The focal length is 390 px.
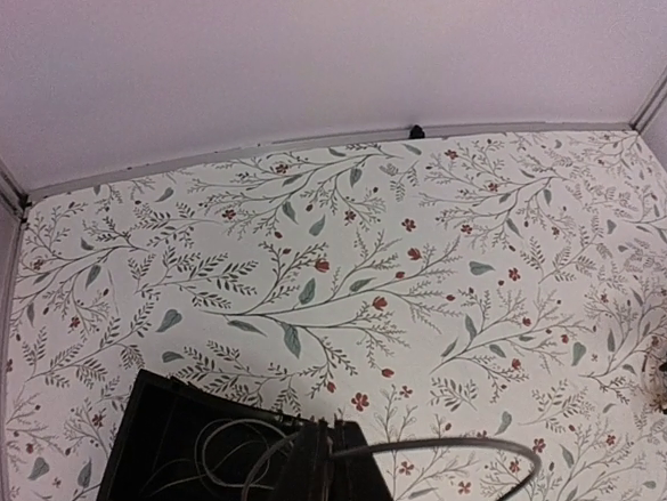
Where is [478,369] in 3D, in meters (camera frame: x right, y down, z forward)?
(0.150, 0.124, 0.373)

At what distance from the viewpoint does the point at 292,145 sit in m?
0.505

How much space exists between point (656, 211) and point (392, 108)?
1.620 feet

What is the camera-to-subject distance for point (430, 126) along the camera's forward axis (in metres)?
0.560

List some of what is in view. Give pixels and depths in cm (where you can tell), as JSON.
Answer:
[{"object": "thin dark cable", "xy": [441, 443]}, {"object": "black tray", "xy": [152, 428], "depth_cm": 28.8}]

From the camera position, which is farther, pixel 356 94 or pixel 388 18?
pixel 356 94

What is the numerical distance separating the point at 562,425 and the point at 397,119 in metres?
0.454

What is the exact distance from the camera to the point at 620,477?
308 millimetres

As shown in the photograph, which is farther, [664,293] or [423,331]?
[664,293]

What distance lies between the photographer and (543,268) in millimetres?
438

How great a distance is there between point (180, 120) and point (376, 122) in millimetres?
271

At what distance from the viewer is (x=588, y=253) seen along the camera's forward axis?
0.455 meters

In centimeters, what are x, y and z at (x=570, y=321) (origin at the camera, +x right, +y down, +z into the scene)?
(28.5, 8.7, 40.4)

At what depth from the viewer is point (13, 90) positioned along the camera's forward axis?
32.2 cm

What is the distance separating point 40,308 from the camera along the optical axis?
0.365 m

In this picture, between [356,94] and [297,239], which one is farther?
[356,94]

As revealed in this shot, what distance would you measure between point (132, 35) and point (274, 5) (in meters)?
0.155

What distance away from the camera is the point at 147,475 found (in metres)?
0.284
